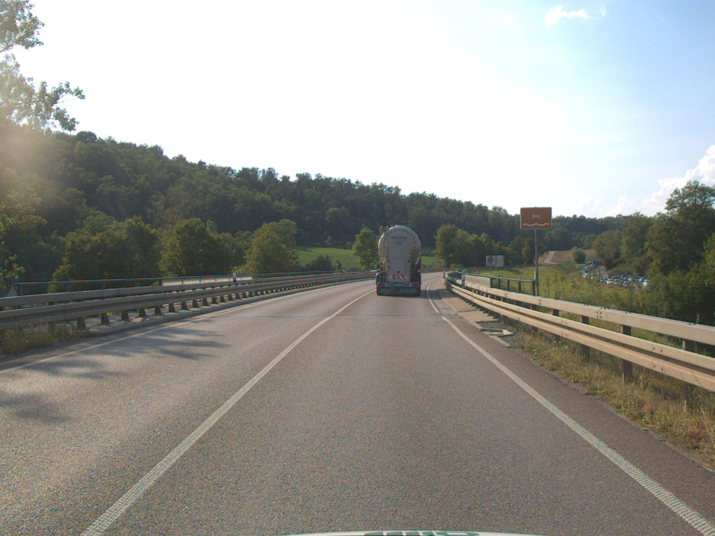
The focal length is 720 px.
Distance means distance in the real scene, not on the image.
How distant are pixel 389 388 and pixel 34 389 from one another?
4.30m

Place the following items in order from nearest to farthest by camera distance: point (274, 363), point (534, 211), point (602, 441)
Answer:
point (602, 441), point (274, 363), point (534, 211)

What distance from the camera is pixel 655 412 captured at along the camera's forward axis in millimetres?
7454

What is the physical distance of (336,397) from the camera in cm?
844

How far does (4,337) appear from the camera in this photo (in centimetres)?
1300

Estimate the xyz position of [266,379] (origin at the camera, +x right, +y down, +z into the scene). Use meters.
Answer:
(-1.21, 1.42, 9.64)

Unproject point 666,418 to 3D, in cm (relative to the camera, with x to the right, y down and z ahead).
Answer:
(309, 144, 713)

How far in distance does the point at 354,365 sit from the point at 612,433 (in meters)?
5.03

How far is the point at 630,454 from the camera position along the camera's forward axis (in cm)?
593

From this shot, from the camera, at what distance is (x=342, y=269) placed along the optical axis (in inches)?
2789

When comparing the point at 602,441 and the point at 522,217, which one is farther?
the point at 522,217

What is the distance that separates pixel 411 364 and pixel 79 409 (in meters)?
5.24

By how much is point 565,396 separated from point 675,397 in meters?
1.36

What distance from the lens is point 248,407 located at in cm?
780

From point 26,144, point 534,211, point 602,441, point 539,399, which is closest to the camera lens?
point 602,441

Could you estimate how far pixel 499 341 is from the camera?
49.3 ft

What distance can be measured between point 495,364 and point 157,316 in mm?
11851

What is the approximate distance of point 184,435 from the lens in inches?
252

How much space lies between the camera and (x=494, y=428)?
6.87m

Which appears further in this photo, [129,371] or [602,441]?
[129,371]

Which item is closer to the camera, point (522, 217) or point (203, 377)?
point (203, 377)

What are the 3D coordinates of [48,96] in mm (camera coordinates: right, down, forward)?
(-14197, -7502, 33652)

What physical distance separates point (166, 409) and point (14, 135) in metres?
28.5
